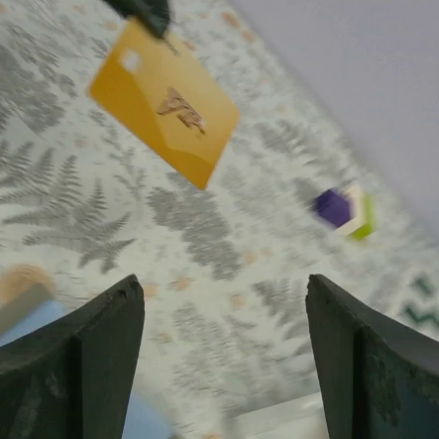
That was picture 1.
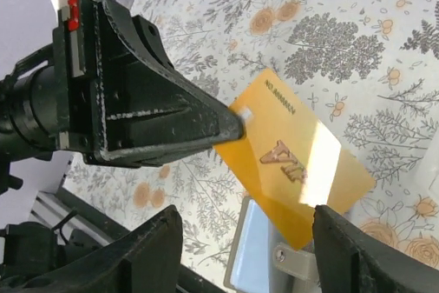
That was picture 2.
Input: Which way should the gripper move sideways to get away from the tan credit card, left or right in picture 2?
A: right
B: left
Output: B
